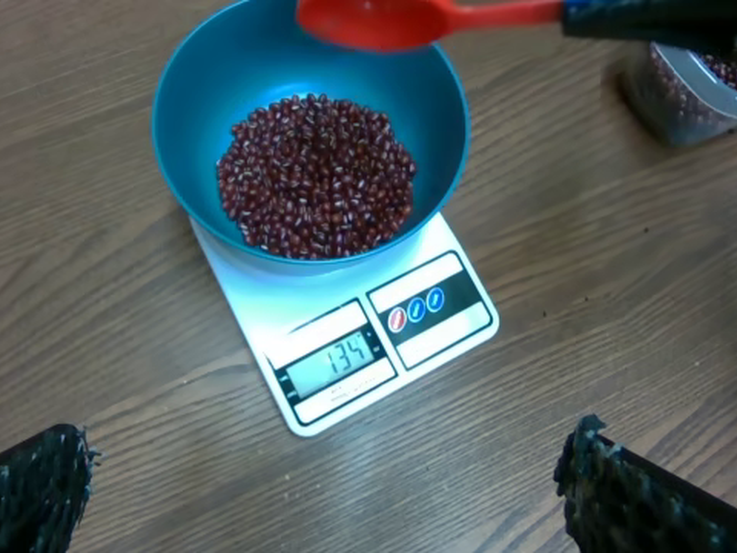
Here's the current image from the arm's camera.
Q: Along the gripper's forward direction, how far do the fingertips have left to the blue bowl seen at (246, 62)? Round it.
A: Close to 0.27 meters.
Q: Tell me how far into the scene the white scale seen at (352, 327) sits, measured from the camera. Round it.
A: The camera is 0.32 meters from the white scale seen at (352, 327).
Q: What's the sideways correction so the jaws line up with the blue bowl seen at (246, 62)? Round it.
A: Best guess: 0.05 meters left.
Q: what correction lines the end effector up with the orange scoop seen at (386, 25)? horizontal and vertical
Round it.
A: 0.02 meters right and 0.08 meters up should do it.
Q: Based on this wrist cam shot, is the white scale seen at (352, 327) left of where the TCP is now?
A: no
Q: What is the remaining forward travel for the fingers to reach the orange scoop seen at (386, 25)? Round it.
A: Roughly 0.17 meters.
